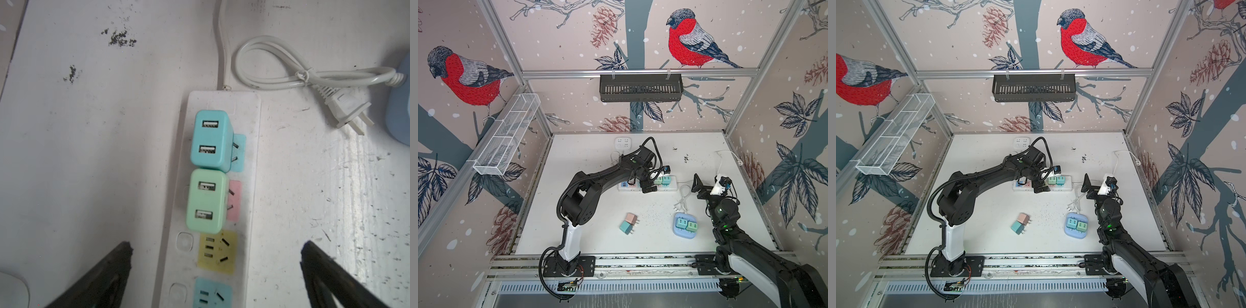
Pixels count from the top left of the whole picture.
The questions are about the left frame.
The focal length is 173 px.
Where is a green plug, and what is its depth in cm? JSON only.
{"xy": [206, 201], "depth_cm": 12.0}
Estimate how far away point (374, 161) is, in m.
0.168
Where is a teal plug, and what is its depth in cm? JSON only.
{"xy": [210, 139], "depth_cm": 12.6}
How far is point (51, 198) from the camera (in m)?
0.239
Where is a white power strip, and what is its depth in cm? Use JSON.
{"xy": [251, 202], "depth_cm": 15.9}
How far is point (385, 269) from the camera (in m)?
0.154
